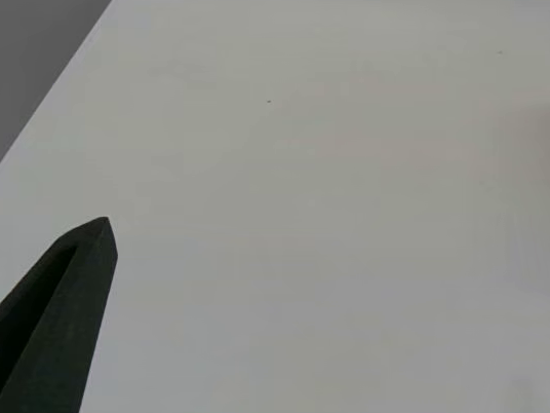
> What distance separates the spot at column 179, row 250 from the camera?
Roughly 0.402 m.
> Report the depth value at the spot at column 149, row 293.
It's about 0.376 m away.
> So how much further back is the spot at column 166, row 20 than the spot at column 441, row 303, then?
by 0.278 m
